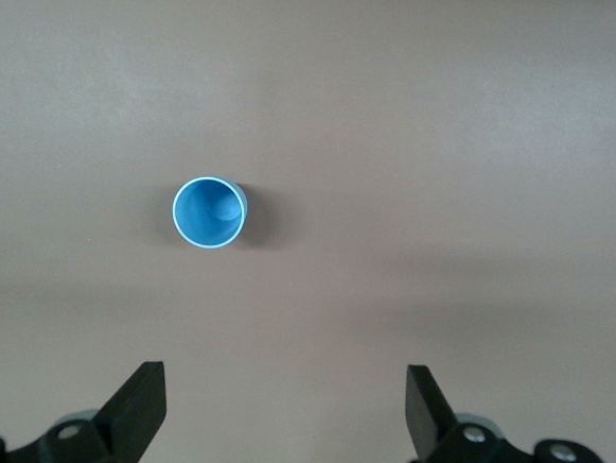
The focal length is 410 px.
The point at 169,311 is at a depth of 0.58 metres.
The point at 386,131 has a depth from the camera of 0.54 metres.
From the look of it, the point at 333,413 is 0.61 metres from the camera.
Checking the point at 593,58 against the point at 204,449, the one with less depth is the point at 593,58.
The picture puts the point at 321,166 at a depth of 0.54 metres.
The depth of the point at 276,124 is 0.53 metres.
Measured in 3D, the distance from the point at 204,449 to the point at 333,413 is 0.20 metres.
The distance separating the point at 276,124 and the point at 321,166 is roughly 0.08 metres.
